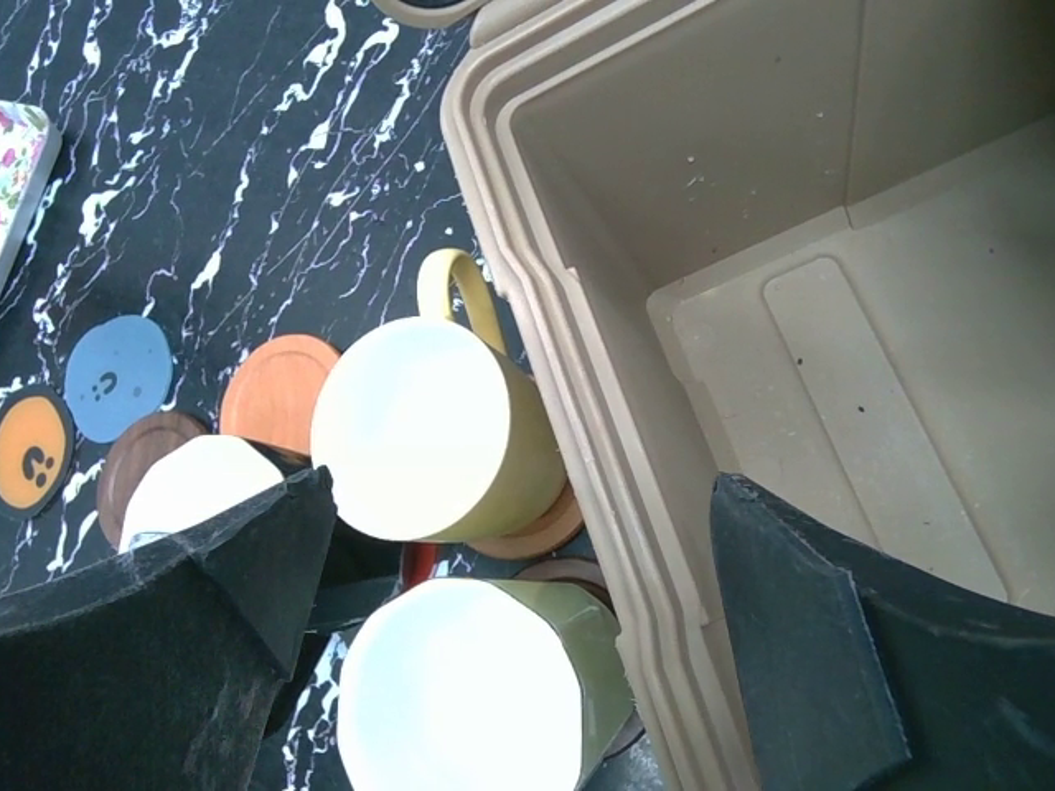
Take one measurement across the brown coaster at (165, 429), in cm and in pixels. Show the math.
Real span ≈ 8.1 cm
Opposite edges: (99, 517), (179, 413)
Span in pixels = √((179 - 99)² + (517 - 413)²) = 131 px
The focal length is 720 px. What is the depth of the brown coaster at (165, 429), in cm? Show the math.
Distance from the camera = focal length × real span / span in pixels = 720 × 8.1 / 131 = 44.5 cm
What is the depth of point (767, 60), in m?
0.22
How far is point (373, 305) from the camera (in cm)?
40.4
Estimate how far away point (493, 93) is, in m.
0.20
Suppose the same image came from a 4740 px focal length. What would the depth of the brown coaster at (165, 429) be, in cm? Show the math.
Distance from the camera = focal length × real span / span in pixels = 4740 × 8.1 / 131 = 293.1 cm
